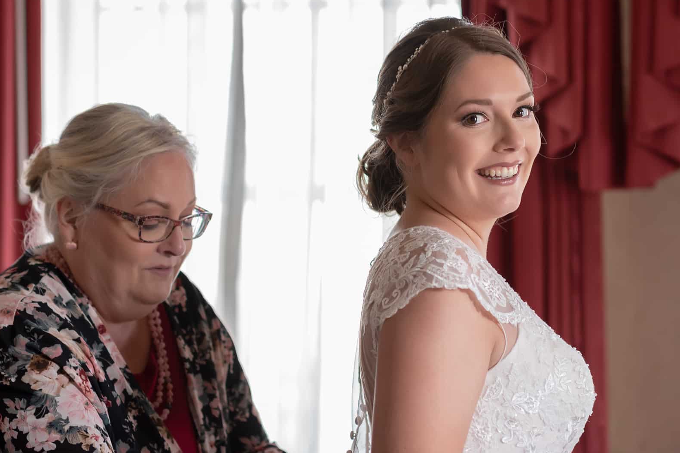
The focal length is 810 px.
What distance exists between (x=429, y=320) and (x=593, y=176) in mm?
1655

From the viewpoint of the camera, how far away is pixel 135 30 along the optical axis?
2.98 meters

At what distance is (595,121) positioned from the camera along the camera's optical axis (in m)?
2.61

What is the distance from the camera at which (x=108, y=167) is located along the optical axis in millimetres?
1791

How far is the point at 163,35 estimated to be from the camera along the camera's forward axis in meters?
2.95

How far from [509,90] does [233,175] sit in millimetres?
1712

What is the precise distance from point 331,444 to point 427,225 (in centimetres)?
180

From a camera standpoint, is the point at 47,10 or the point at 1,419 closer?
the point at 1,419

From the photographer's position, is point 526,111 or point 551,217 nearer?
point 526,111

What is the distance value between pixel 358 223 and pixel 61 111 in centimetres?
118

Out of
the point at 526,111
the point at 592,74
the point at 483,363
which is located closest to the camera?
the point at 483,363

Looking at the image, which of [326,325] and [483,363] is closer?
[483,363]

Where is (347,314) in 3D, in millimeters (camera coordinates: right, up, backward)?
(28, -317, -2914)

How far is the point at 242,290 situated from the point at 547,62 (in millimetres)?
1305

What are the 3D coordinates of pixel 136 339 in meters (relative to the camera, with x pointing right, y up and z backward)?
(-0.50, -0.28, -1.99)

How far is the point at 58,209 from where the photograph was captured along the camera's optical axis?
6.05ft

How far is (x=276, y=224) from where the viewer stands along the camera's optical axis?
115 inches

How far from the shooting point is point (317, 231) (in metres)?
2.90

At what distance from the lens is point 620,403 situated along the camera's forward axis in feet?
9.47

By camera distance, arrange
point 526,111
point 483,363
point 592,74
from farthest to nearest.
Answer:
point 592,74 → point 526,111 → point 483,363

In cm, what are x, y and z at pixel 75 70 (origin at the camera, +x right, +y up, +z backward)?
(-98, 58, -302)

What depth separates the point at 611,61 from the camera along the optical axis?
269 cm

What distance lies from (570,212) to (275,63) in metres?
1.14
